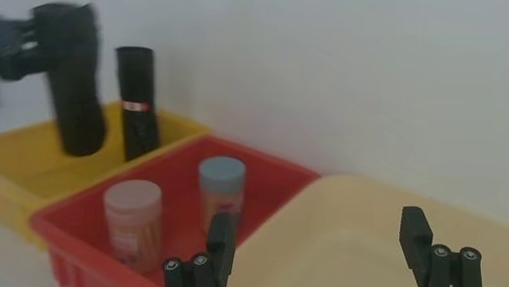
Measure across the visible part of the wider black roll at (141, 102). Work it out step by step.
Real size ≈ 3.8 cm
Edge pixels: (122, 104), (153, 101)
Apparent size = √((153 − 122)² + (104 − 101)²) = 31 px
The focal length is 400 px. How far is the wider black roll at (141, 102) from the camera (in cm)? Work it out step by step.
Distance = focal length × real size ÷ apparent size = 400 × 3.8 ÷ 31 = 49.0 cm
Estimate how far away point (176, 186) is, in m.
0.485
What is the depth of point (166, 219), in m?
0.458
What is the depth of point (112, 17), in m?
0.583
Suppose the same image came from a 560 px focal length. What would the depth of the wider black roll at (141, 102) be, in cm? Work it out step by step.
Distance = focal length × real size ÷ apparent size = 560 × 3.8 ÷ 31 = 68.6 cm
